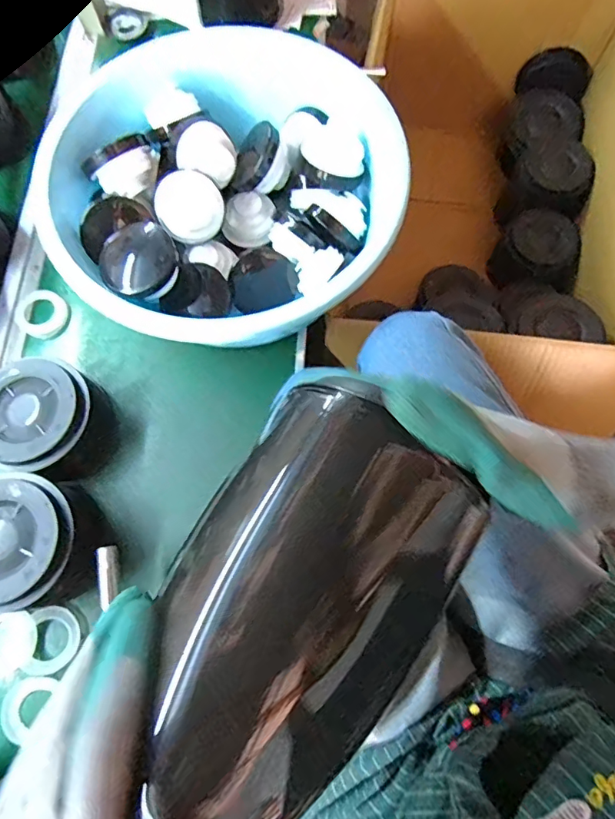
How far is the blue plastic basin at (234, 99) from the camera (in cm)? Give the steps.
Edge pixels: (32, 185), (411, 185)
True span ≈ 42.7 cm
Span in the image = 411 - 32 = 379 px
Focal length ≈ 500 px
Distance from the camera = focal length · true span / span in the image = 500 · 42.7 / 379 = 56.3 cm
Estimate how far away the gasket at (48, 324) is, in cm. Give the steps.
Edge pixels: (14, 314), (71, 314)
True span ≈ 6.8 cm
Span in the image = 71 - 14 = 57 px
Distance from the camera = focal length · true span / span in the image = 500 · 6.8 / 57 = 59.6 cm
